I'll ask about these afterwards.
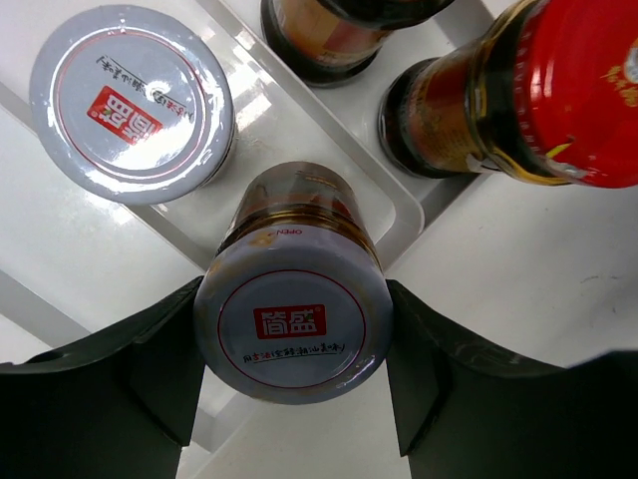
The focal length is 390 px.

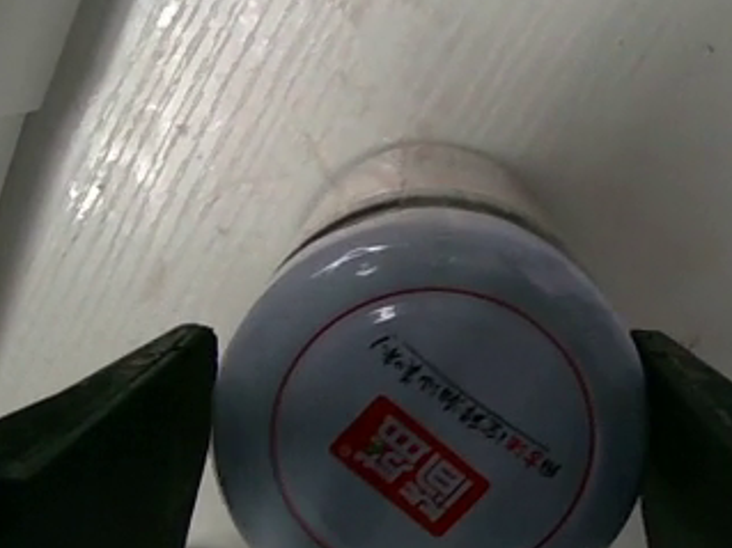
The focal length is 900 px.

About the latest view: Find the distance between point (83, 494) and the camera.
0.104 m
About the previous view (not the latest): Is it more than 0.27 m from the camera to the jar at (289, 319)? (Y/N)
N
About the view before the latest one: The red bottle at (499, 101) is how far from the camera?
0.121 m
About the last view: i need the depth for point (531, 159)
0.207 m
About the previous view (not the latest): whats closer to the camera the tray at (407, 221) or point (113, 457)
point (113, 457)
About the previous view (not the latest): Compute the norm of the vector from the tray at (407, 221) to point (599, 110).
0.127 m
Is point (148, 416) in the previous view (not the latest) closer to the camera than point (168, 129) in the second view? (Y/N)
Y
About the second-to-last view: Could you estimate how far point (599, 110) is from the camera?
0.109 m
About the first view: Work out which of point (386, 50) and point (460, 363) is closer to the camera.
point (460, 363)
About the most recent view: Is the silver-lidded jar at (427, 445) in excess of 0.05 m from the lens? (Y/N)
Y
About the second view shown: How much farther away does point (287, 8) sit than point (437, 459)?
0.079 m
